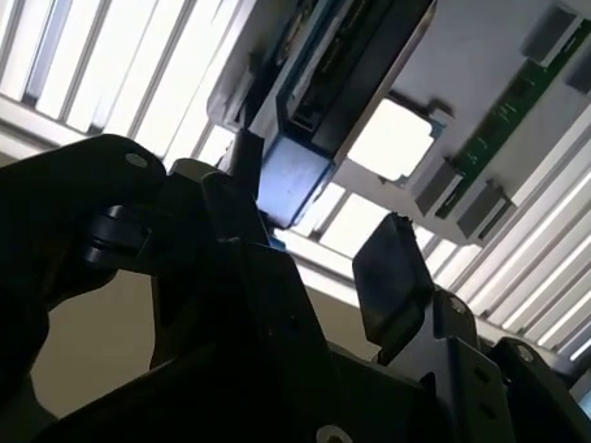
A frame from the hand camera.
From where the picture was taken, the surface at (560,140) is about 12.9 inches away.
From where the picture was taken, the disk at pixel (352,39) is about 5.7 inches away.
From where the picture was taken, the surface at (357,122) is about 6.2 inches away.
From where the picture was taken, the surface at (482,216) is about 12.8 inches away.
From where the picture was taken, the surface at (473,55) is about 11.5 inches away.
